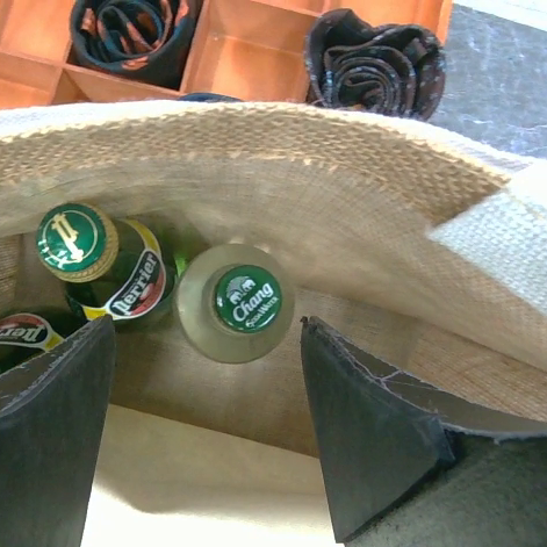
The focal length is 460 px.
### quick check: the green cap seen at (247, 293) left or right of the tool tip
right

### If you want to line up with the bag seen at (381, 229), is it a left or a right move?
right

### I need the approach-axis distance from the fingertips to the bag seen at (381, 229). Use m.
0.023 meters

### How far in the gripper's pointing direction does the green cap seen at (247, 293) lie beyond the fingertips, in m?
0.024 meters

